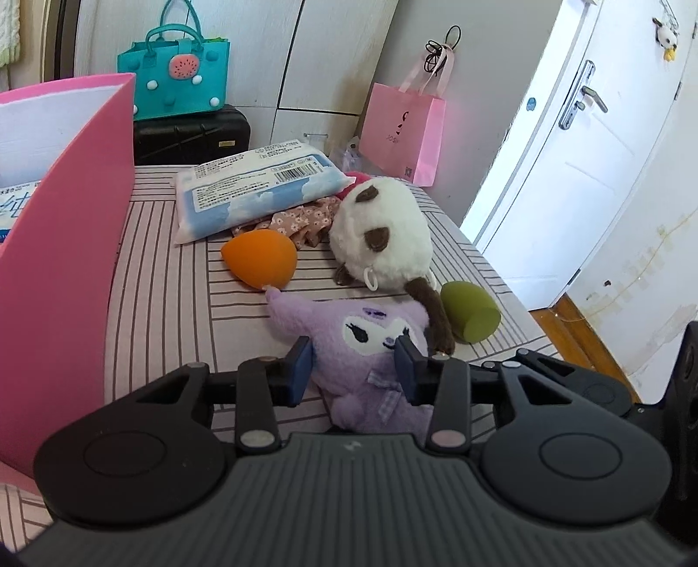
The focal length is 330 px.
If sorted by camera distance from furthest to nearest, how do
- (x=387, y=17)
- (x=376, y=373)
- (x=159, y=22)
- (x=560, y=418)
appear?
(x=387, y=17) → (x=159, y=22) → (x=376, y=373) → (x=560, y=418)

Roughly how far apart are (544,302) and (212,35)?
1.75 m

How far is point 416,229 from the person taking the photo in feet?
0.74

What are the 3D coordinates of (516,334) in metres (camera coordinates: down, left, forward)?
(0.059, -0.148, 0.263)

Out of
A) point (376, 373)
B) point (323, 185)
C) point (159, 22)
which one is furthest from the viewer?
point (159, 22)

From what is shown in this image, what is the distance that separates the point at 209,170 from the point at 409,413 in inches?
9.89

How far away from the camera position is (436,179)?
887 mm

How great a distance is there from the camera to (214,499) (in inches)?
1.58

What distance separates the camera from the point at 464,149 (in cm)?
78.2

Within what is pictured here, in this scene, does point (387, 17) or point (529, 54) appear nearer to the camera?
point (529, 54)

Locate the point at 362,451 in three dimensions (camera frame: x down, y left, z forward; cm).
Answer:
(3.5, -0.2, 5.6)

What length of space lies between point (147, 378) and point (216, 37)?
1.00 meters

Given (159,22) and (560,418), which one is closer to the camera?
(560,418)

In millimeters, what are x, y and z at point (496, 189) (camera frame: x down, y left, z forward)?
(-208, -376, 772)

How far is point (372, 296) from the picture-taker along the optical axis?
24.4 centimetres

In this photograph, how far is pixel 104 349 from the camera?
14.4cm

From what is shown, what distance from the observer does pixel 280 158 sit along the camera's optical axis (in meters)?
0.27

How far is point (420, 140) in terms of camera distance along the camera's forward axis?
816 mm

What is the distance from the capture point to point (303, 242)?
10.49 inches

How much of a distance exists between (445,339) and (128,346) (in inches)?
7.94

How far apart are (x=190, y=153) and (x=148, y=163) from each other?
0.388ft

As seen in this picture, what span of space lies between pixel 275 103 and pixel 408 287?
1.00m

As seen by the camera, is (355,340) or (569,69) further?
(569,69)
